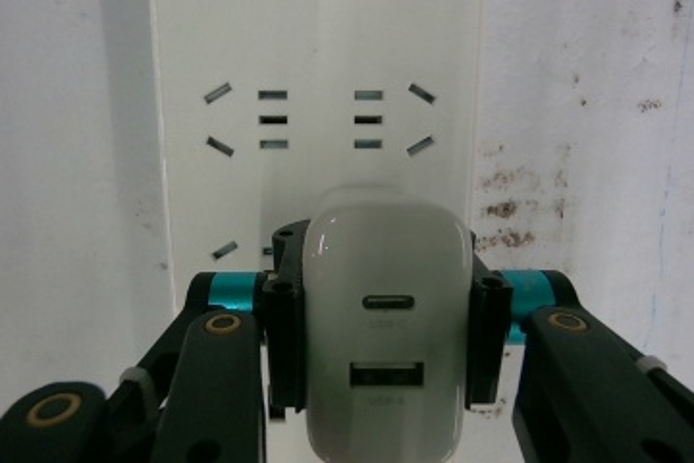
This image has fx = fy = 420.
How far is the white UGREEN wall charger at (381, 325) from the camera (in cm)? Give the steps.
Physical size ≈ 3.0 cm
Edge pixels: (307, 325), (465, 325)
Apparent size = 465 − 307 = 158 px
Depth = focal length × physical size ÷ apparent size = 420 × 3.0 ÷ 158 = 8.0 cm
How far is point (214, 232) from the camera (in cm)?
11.5
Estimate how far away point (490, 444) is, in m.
0.163
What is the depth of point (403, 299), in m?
0.078
